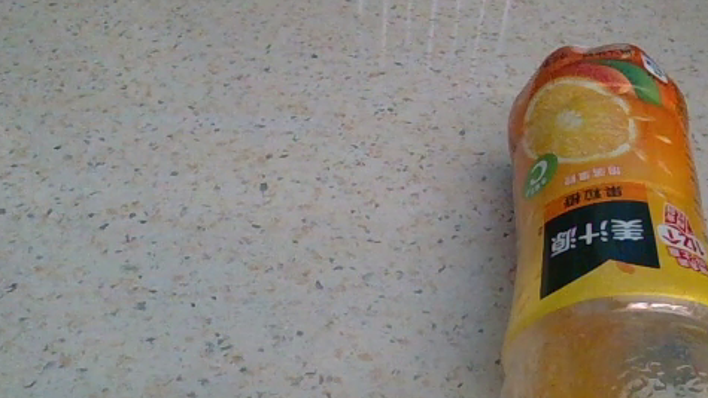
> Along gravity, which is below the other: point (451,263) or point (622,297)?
Point (451,263) is lower.
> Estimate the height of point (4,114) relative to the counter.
It's 0.0 inches up.
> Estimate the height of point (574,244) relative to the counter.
Its height is 2.1 inches.
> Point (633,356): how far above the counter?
Its height is 2.2 inches.
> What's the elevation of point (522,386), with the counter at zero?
It's 1.5 inches up.
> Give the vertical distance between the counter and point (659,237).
It's 2.3 inches up.
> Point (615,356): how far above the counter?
Its height is 2.1 inches.
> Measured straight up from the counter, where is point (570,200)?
It's 2.1 inches up.
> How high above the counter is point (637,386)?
It's 2.1 inches up.
